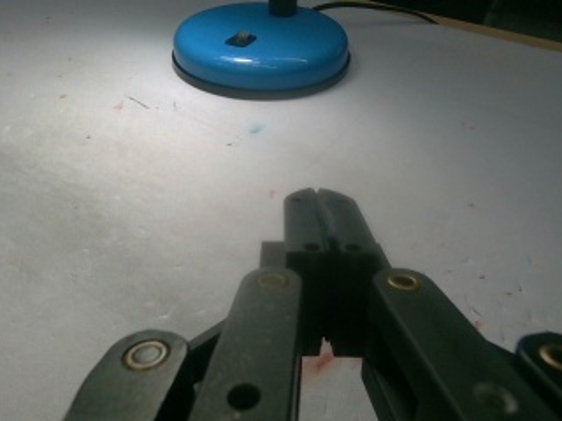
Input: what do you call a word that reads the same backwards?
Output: A palindrome.
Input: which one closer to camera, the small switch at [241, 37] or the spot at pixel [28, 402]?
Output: The spot at pixel [28, 402]
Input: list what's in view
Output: A black gripper, a blue round base with a switch, a dark cable and a pale marked tabletop.
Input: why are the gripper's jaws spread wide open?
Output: They aren't, they're closed or nearly so.
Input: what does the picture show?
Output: A dark jointed gripper reaches over a pale, stained work surface toward a glossy round object near the back.
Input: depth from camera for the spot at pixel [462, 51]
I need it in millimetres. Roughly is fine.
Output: Around 344 millimeters
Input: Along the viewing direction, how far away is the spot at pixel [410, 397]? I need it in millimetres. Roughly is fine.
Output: Around 62 millimeters
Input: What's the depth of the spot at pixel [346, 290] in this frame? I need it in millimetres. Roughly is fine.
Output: Around 79 millimeters
